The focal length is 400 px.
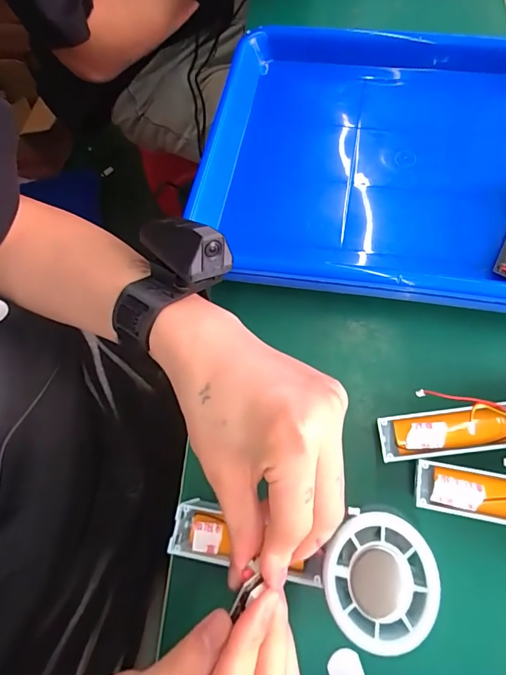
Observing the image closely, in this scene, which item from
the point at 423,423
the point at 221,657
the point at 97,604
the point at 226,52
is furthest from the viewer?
the point at 226,52

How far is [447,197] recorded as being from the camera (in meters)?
0.292

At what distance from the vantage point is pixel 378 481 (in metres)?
0.298

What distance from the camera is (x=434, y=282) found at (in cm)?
25.7

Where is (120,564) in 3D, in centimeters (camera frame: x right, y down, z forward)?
(-9.2, 16.1, 37.6)

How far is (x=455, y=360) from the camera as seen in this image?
295mm

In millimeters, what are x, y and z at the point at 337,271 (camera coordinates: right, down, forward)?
(61, -50, 270)

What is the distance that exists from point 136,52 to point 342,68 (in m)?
0.255

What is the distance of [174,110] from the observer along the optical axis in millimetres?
609

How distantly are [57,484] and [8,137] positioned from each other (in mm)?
277

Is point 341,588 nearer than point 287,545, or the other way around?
point 287,545

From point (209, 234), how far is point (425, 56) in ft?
0.914

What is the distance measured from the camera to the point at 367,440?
0.301m

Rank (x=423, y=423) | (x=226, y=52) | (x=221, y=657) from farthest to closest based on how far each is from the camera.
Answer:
(x=226, y=52) > (x=423, y=423) > (x=221, y=657)

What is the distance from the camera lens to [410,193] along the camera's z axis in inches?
11.73

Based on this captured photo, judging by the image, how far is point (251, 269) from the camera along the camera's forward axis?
0.950 ft

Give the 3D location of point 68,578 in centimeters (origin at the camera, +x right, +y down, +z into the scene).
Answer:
(-12.7, 16.4, 37.1)

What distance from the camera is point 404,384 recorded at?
0.989 ft

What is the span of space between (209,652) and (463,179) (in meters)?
0.334

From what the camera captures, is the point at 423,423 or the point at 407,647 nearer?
the point at 407,647

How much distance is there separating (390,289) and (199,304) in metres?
0.130

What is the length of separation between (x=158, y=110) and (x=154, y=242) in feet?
1.533

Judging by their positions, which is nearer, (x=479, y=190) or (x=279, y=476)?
(x=279, y=476)
